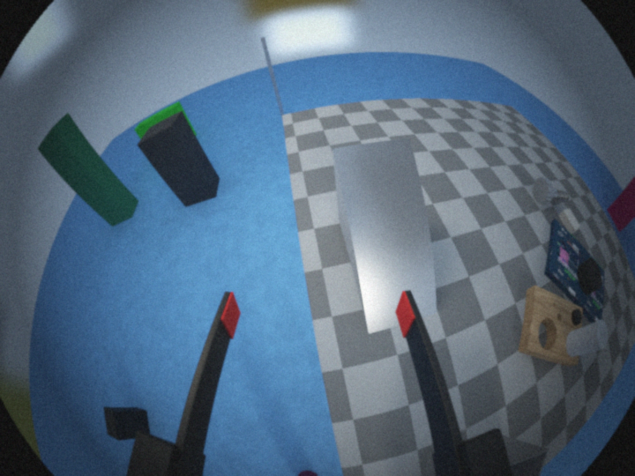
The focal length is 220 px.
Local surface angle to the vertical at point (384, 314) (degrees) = 53°
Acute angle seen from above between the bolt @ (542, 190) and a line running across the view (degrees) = 9°
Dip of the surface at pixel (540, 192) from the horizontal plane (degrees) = 90°
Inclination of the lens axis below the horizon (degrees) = 58°
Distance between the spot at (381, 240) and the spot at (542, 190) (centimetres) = 35.0 cm
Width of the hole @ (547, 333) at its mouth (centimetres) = 4.1 cm
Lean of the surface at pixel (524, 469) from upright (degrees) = 0°
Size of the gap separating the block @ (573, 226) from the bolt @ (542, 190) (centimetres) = 1.4 cm
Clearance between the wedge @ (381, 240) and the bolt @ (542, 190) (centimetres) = 28.9 cm
